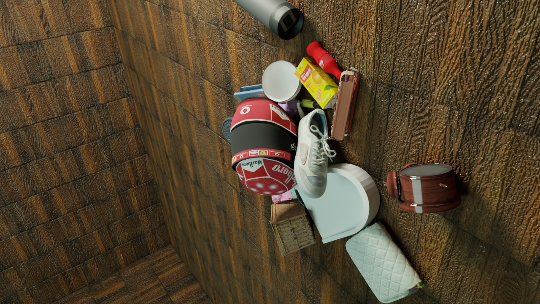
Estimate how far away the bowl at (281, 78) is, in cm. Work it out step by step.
Edge pixels: (281, 60), (281, 102)
Actual size parallel to the image plane: about 11.8 cm
Size in pixels = 102 - 60 = 42 px
Focal length: about 390 px
Depth = focal length * actual size / size in pixels = 390 * 11.8 / 42 = 109.6 cm
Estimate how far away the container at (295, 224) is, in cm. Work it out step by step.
Edge pixels: (282, 202), (299, 249)
Actual size parallel to the image plane: about 16.2 cm
Size in pixels = sqrt((299 - 282)^2 + (249 - 202)^2) = 50 px
Depth = focal length * actual size / size in pixels = 390 * 16.2 / 50 = 126.4 cm
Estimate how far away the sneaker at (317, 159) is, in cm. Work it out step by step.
Edge pixels: (320, 108), (310, 197)
Actual size parallel to the image plane: about 23.3 cm
Size in pixels = sqrt((320 - 310)^2 + (197 - 108)^2) = 90 px
Depth = focal length * actual size / size in pixels = 390 * 23.3 / 90 = 101.0 cm
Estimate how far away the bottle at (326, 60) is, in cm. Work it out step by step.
Edge pixels: (309, 44), (340, 76)
Actual size parallel to the image plane: about 10.9 cm
Size in pixels = sqrt((340 - 309)^2 + (76 - 44)^2) = 45 px
Depth = focal length * actual size / size in pixels = 390 * 10.9 / 45 = 94.5 cm
